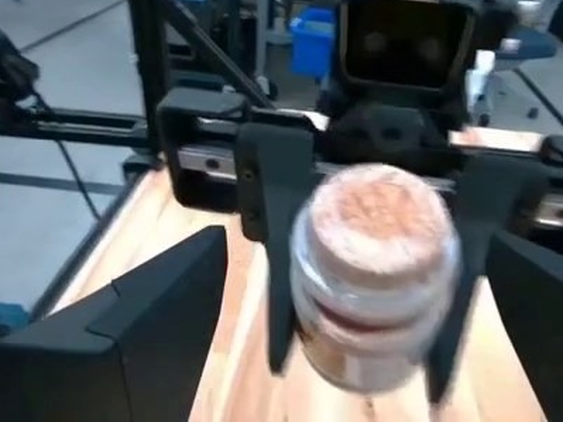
Depth to the cork lid at (381, 223), please.
=> About 10.0 cm.
I'm about to grab the cork lid at (381, 223). How wide is it?
=> About 3.0 cm.
How far off is the white-lidded spice jar from whoever took this picture?
=> About 9.3 cm.
